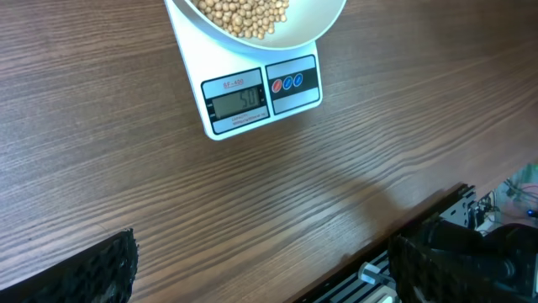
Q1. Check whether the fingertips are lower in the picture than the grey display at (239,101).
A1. Yes.

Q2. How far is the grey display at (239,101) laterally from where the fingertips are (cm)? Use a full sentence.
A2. The side offset from the fingertips to the grey display at (239,101) works out to 3.1cm left.

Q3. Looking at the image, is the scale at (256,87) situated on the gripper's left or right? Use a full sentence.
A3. Relative to my fingers, the scale at (256,87) is on my left.

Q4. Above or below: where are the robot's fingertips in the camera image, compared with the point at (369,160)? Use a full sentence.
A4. The robot's fingertips appear below the point at (369,160) in the camera image.

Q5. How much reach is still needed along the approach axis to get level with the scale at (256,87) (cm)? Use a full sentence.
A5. Projected onto the approach axis, the distance from the fingertips to the scale at (256,87) comes to 22.2cm.

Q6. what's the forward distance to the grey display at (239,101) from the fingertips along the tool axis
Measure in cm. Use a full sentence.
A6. In the pointing direction, the distance still to close between the jaws and the grey display at (239,101) is 21.0cm.

